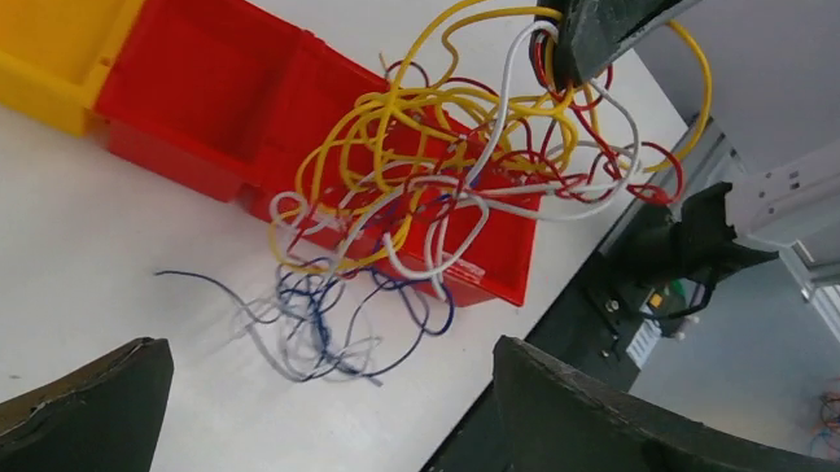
Operator question: is the yellow plastic bin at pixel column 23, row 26 on the right of the gripper? (Y/N)

N

Going 25 cm along the direction the fingers point: short of the yellow plastic bin still? (Y/N)

Y

